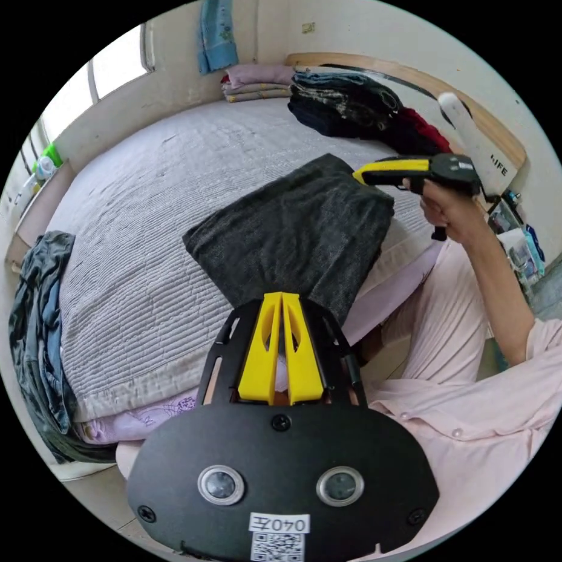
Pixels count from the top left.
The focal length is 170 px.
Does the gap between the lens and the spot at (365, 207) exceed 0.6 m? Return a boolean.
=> false
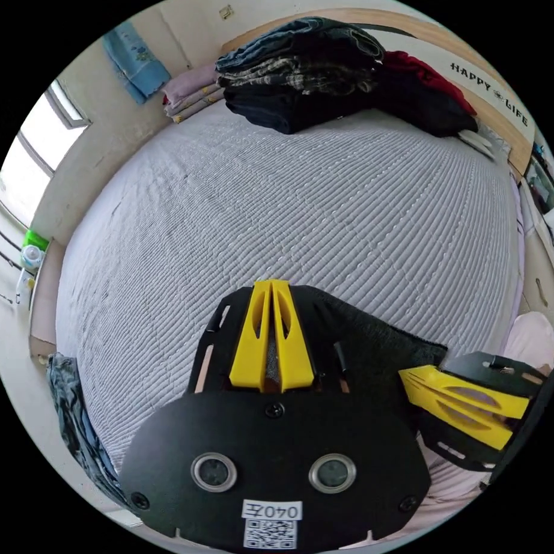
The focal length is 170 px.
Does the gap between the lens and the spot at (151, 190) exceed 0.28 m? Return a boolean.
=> true
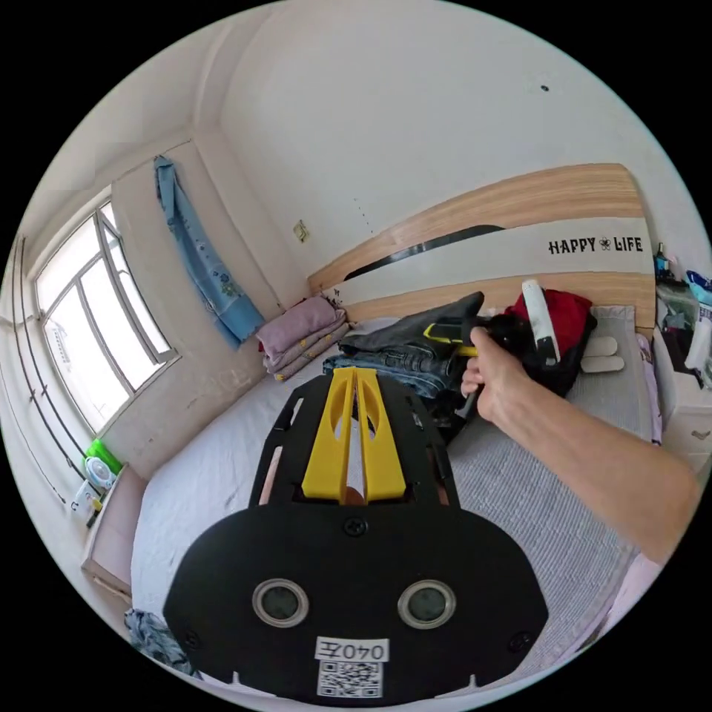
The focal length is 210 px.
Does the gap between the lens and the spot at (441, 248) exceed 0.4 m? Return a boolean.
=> true
